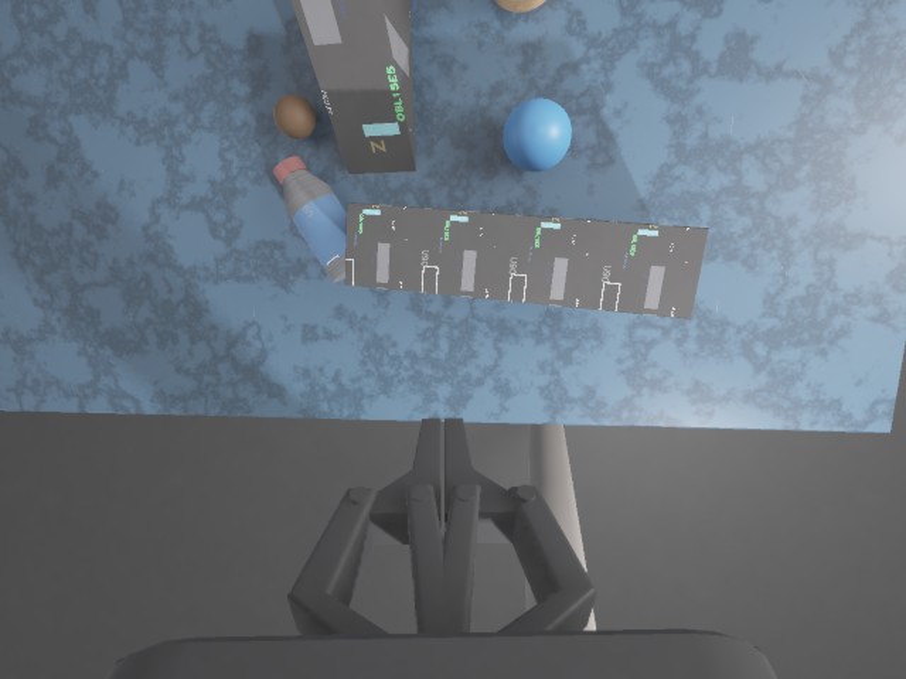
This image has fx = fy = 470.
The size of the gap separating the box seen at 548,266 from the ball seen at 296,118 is 111 mm.
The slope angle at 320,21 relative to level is 40 degrees.
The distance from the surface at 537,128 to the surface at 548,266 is 134 mm.
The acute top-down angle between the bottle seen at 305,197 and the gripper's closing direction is 57 degrees.
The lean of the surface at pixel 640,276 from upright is 90 degrees.
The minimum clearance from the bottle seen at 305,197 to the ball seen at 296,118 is 18 mm.
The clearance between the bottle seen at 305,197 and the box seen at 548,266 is 16 mm.
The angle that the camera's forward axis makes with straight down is 16 degrees.
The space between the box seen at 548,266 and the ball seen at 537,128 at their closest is 42 mm.
